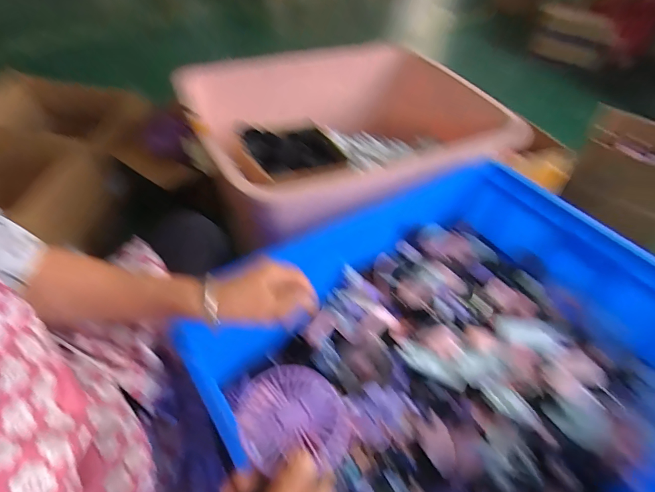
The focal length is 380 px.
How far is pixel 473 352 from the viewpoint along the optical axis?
0.655 meters

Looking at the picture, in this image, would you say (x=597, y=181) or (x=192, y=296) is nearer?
(x=192, y=296)

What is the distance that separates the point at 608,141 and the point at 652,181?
30.0cm

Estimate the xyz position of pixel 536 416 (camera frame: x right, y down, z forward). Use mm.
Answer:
(315, 257, 576)

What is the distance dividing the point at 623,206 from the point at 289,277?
1153 millimetres

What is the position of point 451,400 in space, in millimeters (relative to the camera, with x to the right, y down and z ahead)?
(197, 245, 605)

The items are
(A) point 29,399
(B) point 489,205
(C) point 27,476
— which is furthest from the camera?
(B) point 489,205

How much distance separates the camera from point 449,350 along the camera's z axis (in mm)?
655

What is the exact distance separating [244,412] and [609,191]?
119.8 cm

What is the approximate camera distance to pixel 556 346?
63.5 cm

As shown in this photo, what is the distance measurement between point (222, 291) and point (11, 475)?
20.4cm

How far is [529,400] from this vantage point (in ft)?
1.971

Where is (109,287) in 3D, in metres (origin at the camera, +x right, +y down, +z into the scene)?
(-0.208, 0.039, 0.362)

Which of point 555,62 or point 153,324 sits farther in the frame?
point 555,62

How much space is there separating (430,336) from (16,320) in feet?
1.883

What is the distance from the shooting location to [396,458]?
580 mm

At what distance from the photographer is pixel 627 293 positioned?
0.678 metres

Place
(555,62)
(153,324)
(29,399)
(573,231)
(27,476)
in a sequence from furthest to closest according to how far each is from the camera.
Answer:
(555,62), (573,231), (153,324), (29,399), (27,476)

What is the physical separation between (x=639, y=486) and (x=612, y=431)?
7.2 centimetres

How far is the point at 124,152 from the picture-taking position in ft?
3.552

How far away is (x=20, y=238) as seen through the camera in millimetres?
338

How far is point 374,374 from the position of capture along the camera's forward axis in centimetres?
64.8

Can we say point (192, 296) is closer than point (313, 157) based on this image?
Yes
